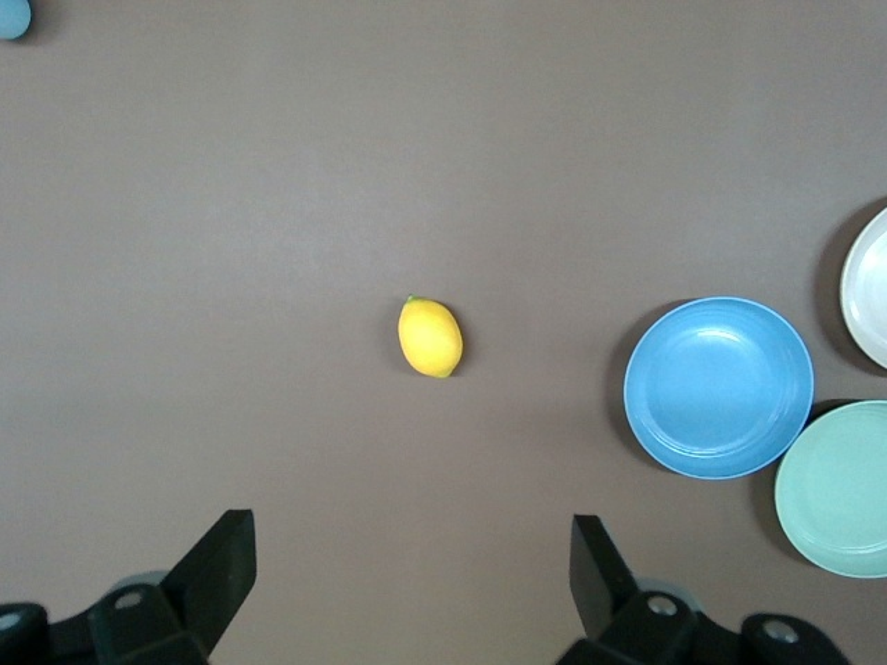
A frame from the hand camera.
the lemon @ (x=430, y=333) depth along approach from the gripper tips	395 mm.
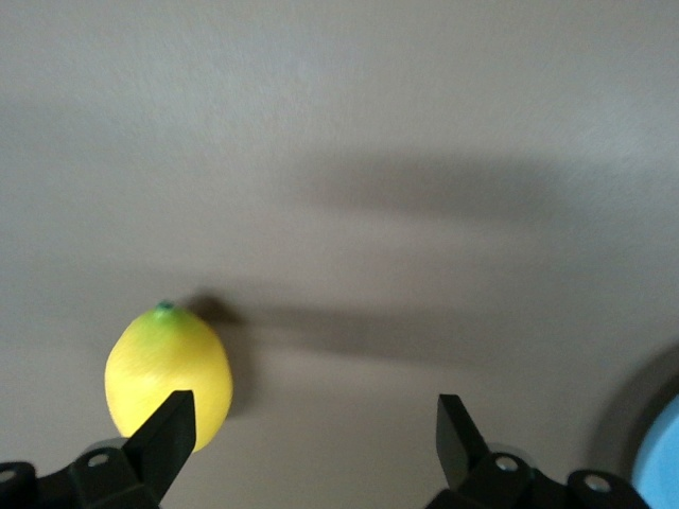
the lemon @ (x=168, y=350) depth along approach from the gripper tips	50 mm.
